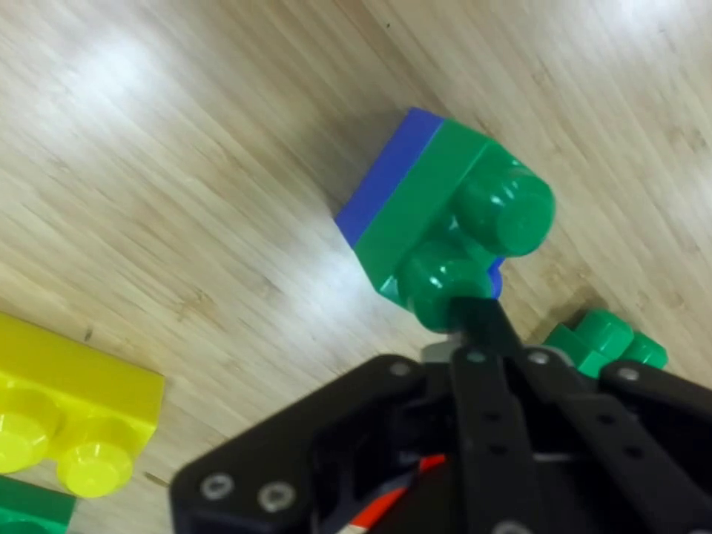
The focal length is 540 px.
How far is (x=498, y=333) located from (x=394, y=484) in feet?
0.157

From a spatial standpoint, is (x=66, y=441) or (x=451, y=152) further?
(x=66, y=441)

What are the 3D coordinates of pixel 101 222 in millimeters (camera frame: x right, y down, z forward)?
(-107, -19, 236)

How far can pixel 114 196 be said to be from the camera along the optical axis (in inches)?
9.16

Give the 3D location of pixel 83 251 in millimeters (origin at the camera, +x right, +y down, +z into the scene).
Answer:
(-116, -6, 239)

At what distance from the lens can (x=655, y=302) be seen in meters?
0.319

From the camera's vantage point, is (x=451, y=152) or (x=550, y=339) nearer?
(x=451, y=152)

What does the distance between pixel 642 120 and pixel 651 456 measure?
23.1 centimetres

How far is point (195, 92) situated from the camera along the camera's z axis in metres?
0.222

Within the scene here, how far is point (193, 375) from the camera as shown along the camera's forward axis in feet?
0.904

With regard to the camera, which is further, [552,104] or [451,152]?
[552,104]

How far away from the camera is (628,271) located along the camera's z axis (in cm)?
30.4

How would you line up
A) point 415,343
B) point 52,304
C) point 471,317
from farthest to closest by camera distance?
point 415,343
point 52,304
point 471,317

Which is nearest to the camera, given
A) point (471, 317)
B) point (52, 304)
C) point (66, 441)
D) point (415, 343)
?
point (471, 317)

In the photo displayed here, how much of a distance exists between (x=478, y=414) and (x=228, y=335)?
19.3 centimetres

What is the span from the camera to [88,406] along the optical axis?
0.227 meters

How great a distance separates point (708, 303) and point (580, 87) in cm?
17.3

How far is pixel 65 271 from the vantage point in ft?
0.793

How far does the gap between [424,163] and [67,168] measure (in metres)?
0.143

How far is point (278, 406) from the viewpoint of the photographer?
0.963 ft

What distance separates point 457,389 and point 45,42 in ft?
0.646

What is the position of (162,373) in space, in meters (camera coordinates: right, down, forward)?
(-0.094, 0.052, 0.271)

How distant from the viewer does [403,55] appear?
23.2 centimetres
